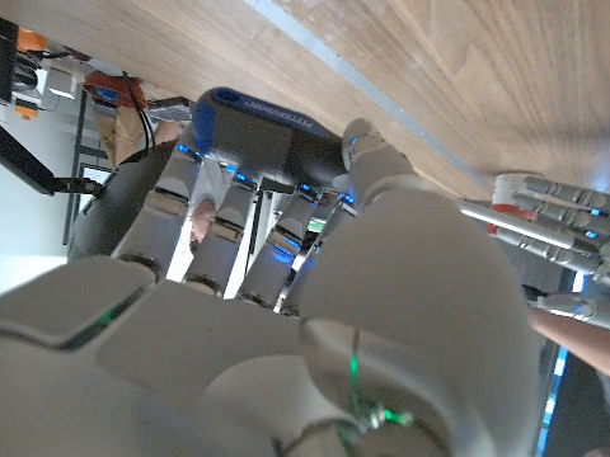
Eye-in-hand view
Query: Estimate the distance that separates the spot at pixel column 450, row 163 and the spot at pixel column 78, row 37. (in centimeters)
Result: That's roughly 53.8 centimeters.
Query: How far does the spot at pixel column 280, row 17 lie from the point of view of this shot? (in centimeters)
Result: 21.1 centimeters.
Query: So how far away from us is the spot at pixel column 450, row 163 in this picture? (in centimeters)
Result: Somewhere near 49.9 centimeters.
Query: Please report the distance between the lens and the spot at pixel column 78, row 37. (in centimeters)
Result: Close to 29.3 centimeters.
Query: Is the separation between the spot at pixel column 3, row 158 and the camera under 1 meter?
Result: Yep
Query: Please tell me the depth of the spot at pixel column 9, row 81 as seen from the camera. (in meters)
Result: Around 0.332 meters.
